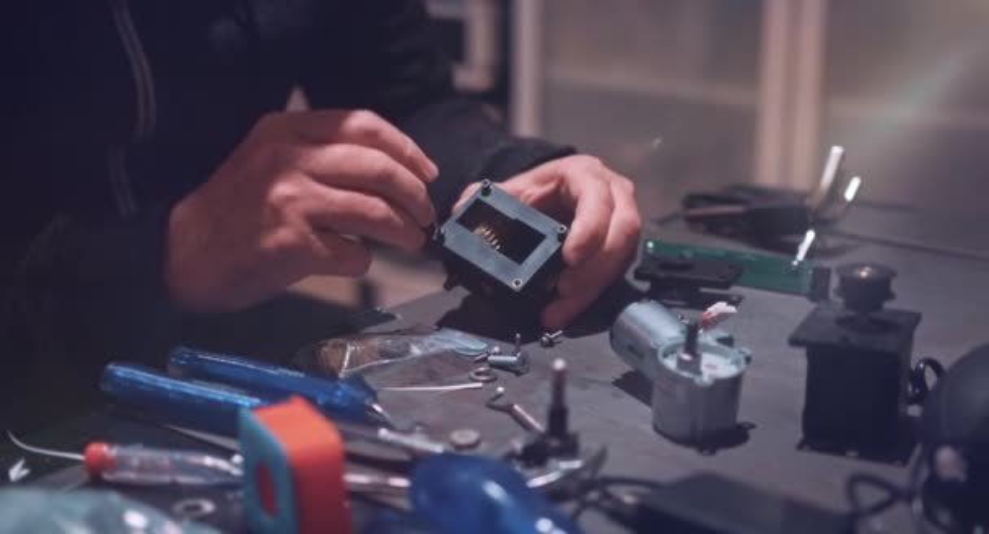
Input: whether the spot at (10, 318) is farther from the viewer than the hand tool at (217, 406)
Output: yep
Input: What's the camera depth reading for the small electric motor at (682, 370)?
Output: approx. 86.0cm
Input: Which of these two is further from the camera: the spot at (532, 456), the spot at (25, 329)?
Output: the spot at (25, 329)
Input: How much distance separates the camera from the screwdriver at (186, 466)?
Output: approx. 82.0cm
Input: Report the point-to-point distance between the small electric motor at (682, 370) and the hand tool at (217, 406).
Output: approx. 23.4cm
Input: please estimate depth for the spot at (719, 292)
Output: approx. 110.4cm
